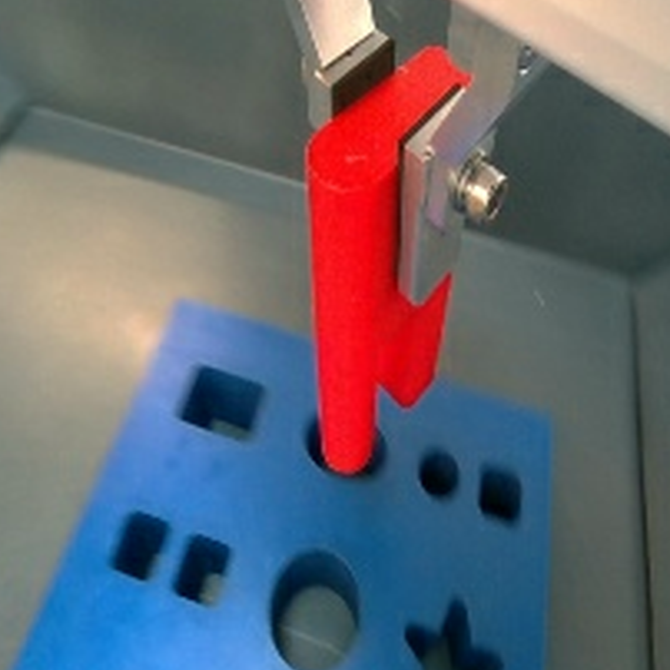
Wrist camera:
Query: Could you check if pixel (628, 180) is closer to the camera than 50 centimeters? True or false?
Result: True.
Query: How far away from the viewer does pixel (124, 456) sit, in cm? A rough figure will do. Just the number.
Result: 27
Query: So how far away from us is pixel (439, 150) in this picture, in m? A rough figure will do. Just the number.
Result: 0.11
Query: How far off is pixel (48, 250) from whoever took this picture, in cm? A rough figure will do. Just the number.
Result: 40
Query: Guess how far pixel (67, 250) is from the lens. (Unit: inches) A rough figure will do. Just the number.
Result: 16
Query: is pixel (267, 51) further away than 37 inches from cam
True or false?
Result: False.
